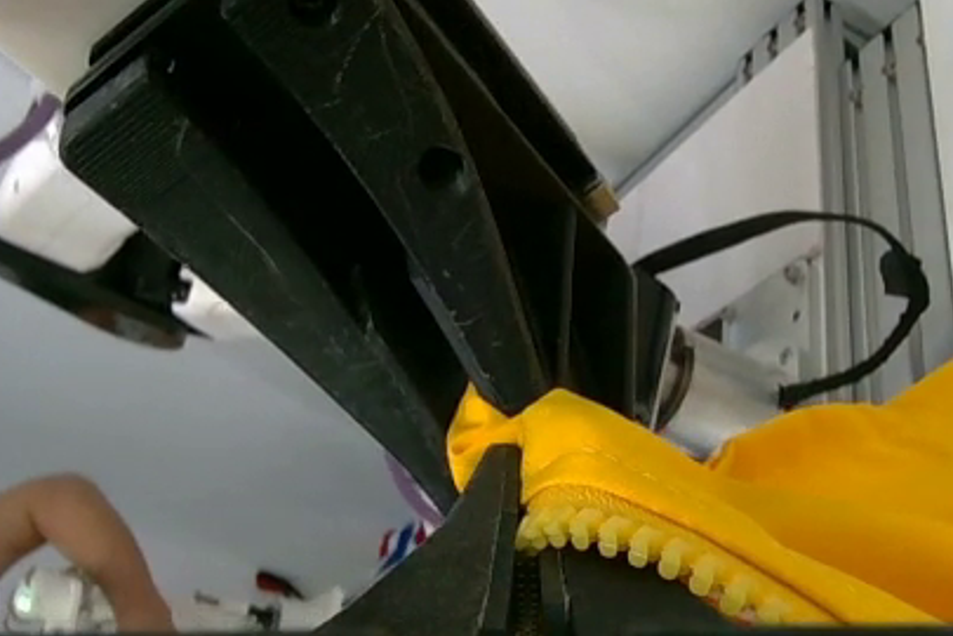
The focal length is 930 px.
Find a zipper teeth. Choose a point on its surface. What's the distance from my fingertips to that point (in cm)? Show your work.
Where the fingertips would meet: at (529, 466), depth ≈ 14.9 cm
Zipper teeth: at (648, 542), depth ≈ 9.7 cm
Forward = object depth - fingertip depth = 9.7 - 14.9 = -5.2 cm
Right of the fingertips ≈ 1.3 cm
Down from the fingertips ≈ 0.1 cm
Straight-line distance = sqrt(forward^2 + right^2 + down^2) = sqrt((-5.2)^2 + 1.3^2 + 0.1^2) = 5.4 cm
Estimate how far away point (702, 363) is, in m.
0.499
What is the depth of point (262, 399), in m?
1.487
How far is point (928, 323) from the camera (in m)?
0.477
